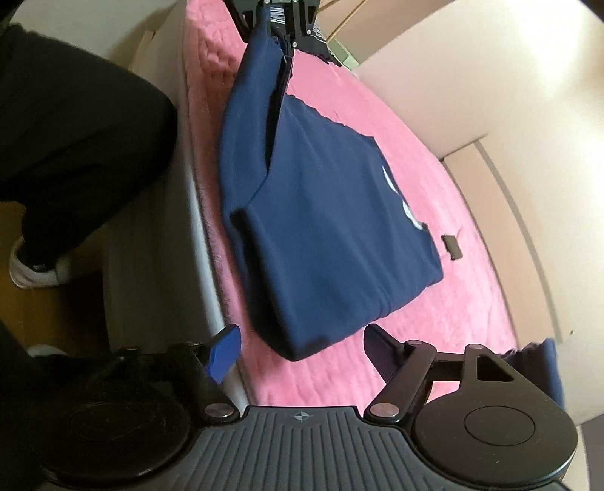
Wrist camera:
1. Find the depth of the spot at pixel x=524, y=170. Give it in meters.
1.43
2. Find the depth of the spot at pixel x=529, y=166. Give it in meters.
1.40
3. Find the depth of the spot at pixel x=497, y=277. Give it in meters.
1.54
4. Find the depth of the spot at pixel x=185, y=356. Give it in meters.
0.08
